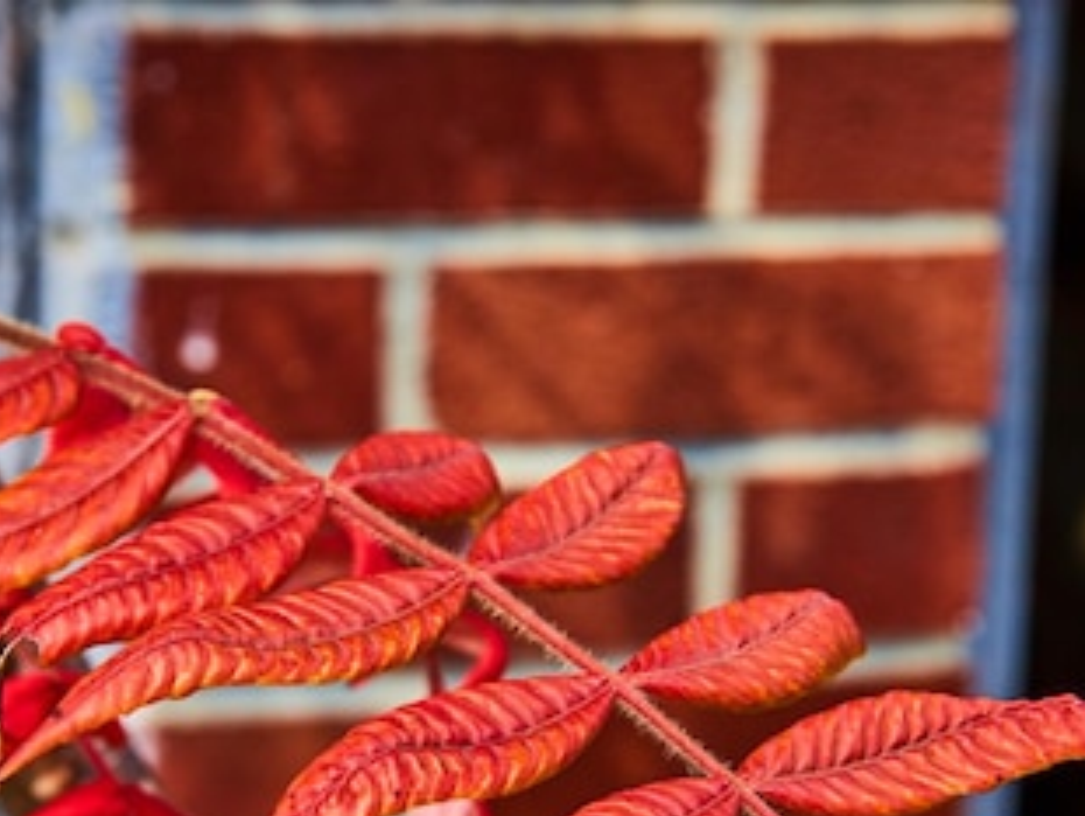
As the crow flies, the red leaflet at pixel (264, 649) to the brick at pixel (712, 344) is 0.63 metres.
Of the brick at pixel (712, 344) and the red leaflet at pixel (264, 649), nearest the camera position is the red leaflet.
Looking at point (967, 264) and point (162, 569), the camera sits closer to point (162, 569).
The camera is separated from point (285, 47) by 1.22 metres.
In this image, the depth of point (264, 145) is roughly 1.23 metres.
